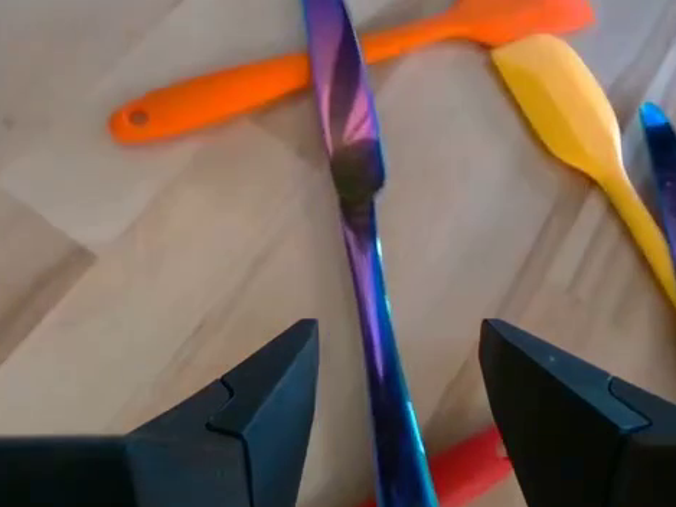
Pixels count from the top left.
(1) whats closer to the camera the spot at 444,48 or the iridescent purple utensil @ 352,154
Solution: The iridescent purple utensil @ 352,154 is nearer.
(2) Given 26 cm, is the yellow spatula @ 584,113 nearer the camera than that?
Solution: yep
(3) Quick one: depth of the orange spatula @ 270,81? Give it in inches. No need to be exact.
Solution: Depth: 7 in.
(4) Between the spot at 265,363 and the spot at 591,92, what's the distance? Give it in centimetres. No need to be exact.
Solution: About 18 cm, straight-line.
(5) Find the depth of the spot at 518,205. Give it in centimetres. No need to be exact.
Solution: Estimated at 18 cm.
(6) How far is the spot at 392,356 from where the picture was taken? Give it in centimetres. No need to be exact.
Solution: Around 15 cm.
